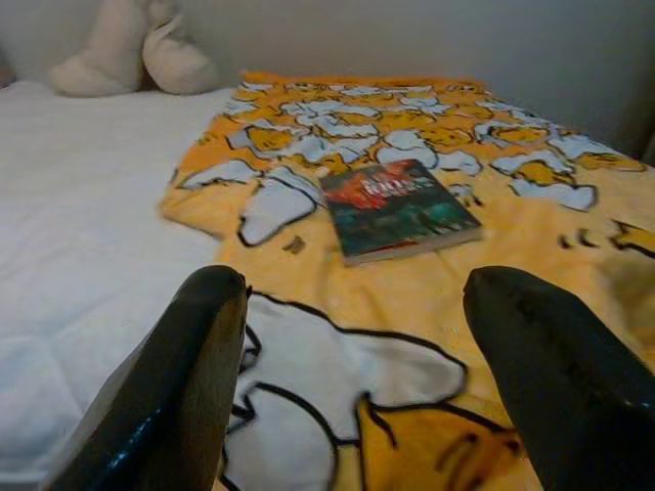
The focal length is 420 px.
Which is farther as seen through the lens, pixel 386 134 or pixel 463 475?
pixel 386 134

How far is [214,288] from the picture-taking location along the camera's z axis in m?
0.087

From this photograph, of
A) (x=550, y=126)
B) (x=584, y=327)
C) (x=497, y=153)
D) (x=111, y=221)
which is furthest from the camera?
(x=550, y=126)

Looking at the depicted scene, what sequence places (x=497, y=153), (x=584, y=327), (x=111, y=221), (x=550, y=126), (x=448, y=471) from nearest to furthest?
(x=584, y=327)
(x=448, y=471)
(x=111, y=221)
(x=497, y=153)
(x=550, y=126)

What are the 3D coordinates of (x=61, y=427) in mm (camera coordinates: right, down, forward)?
(-214, 150, 337)

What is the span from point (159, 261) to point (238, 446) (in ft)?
0.740

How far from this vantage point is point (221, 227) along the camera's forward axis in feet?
1.589

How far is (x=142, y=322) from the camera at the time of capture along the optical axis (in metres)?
0.379

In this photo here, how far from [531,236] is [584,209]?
22.0 cm

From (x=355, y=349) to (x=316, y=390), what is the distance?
45 millimetres

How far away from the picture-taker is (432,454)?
30.1cm

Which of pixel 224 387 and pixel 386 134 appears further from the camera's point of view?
pixel 386 134

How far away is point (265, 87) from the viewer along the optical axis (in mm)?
1225

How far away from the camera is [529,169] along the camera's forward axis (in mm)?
656

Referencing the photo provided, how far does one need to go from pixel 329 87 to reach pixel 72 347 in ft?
3.495

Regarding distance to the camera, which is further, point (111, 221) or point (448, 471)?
point (111, 221)

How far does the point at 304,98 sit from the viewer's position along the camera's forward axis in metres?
1.121

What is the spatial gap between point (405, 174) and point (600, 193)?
276 millimetres

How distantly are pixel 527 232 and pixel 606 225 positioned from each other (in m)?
0.059

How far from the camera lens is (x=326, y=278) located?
0.394 metres

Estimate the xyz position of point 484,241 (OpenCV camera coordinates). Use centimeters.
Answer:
(15.4, 0.0, 40.5)

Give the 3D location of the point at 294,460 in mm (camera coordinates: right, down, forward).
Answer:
(-24, 163, 309)

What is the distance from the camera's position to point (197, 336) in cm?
6.9
